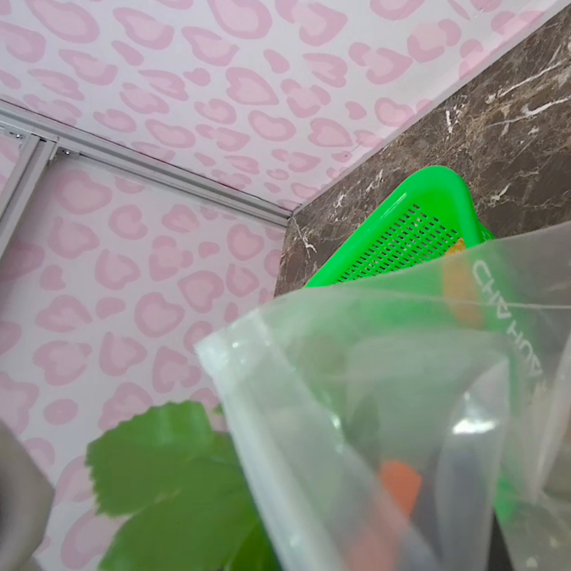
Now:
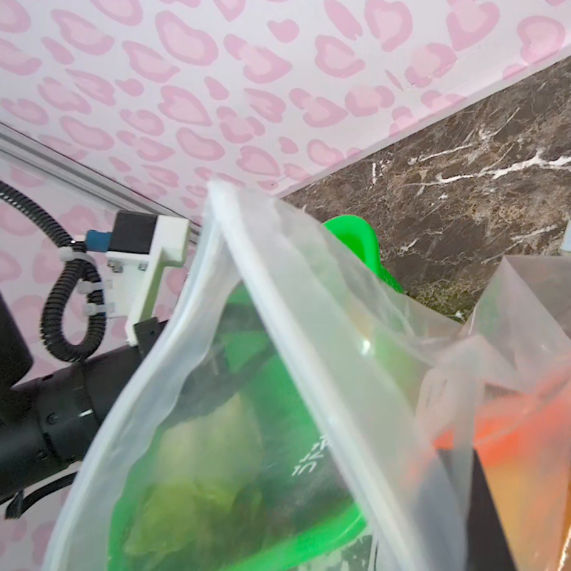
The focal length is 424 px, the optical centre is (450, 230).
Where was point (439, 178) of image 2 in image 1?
[526, 111]
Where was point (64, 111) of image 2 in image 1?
[147, 114]
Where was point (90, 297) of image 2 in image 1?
moved
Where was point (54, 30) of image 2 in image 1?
[120, 31]
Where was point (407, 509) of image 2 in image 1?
moved
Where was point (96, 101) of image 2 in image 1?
[171, 98]
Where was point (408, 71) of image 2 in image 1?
out of view
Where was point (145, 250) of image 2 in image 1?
moved
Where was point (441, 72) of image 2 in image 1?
out of view
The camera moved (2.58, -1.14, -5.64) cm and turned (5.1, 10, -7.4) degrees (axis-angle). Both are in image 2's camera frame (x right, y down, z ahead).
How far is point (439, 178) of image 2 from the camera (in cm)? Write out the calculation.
Match in image 1: (526, 111)
Lens distortion: small, but non-square pixels can throw off triangulation
Depth by eye ≈ 51.9 cm
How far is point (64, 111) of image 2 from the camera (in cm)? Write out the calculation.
Match in image 1: (147, 114)
Lens distortion: small, but non-square pixels can throw off triangulation
Depth by eye ≈ 64.9 cm
